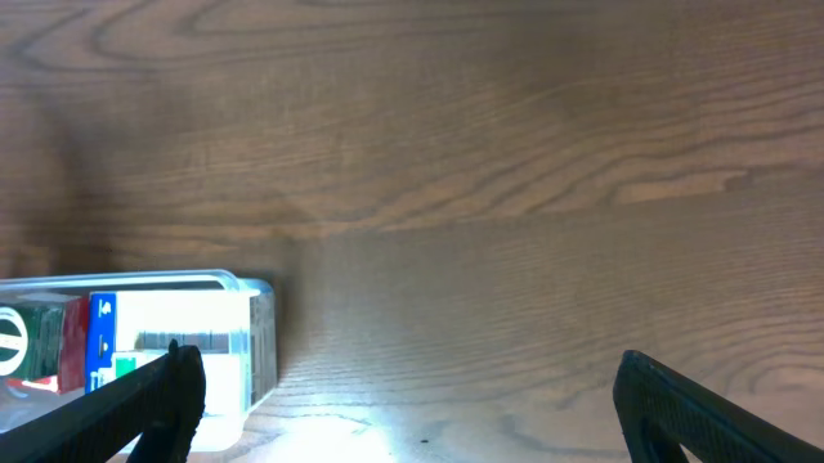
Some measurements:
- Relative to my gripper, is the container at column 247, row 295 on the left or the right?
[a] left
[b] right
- a
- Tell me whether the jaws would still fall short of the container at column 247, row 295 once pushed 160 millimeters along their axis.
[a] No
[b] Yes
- b
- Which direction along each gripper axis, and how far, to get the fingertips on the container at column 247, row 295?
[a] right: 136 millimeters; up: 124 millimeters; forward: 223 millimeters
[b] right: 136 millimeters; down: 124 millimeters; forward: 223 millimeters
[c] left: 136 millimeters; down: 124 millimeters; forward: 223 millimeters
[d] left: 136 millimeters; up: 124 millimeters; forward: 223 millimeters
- c
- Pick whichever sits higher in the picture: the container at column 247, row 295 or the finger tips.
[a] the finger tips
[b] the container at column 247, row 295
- b
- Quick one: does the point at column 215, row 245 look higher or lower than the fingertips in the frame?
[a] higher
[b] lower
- a
